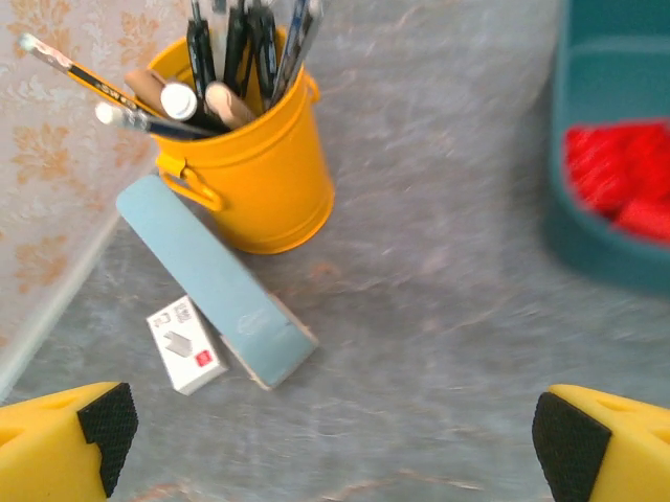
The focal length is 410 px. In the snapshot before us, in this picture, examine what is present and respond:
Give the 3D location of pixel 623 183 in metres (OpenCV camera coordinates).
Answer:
(0.182, -0.043, 0.253)

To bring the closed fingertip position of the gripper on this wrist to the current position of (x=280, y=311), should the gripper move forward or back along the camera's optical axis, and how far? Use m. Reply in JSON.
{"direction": "forward", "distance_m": 0.128}

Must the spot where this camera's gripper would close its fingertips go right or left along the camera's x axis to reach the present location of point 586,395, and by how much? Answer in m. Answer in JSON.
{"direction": "right", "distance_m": 0.051}

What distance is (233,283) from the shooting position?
225 millimetres

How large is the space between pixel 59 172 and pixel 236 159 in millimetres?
229

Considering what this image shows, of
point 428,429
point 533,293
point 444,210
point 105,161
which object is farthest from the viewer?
point 105,161

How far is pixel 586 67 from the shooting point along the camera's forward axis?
0.328 metres

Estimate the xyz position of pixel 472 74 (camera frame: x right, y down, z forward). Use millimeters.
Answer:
(121, -151, 347)

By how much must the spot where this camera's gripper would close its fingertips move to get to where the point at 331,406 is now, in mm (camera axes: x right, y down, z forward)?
(0, 55, 146)

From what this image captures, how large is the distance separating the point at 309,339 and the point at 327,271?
0.209 feet

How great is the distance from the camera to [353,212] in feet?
0.984

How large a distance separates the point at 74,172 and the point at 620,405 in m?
0.407

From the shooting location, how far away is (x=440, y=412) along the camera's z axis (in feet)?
0.752

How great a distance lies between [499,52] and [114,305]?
0.375m

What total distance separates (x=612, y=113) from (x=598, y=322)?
0.167 metres

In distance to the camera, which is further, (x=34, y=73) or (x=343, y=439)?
(x=34, y=73)

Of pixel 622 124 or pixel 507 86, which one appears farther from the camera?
pixel 507 86

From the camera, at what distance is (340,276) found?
0.910ft

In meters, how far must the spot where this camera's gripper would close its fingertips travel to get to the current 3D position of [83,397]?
0.052

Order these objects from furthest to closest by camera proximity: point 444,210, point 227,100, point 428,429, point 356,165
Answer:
point 356,165 → point 444,210 → point 428,429 → point 227,100

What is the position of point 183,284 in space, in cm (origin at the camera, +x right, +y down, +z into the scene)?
(-8.0, 1.8, 22.6)

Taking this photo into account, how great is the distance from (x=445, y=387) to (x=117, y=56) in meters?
0.386

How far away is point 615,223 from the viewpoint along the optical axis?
0.237 metres

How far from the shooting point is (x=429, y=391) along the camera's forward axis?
9.26 inches

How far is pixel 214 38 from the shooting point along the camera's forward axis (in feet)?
0.774

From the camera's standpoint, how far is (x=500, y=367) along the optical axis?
235 millimetres

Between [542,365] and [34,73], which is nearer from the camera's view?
[542,365]
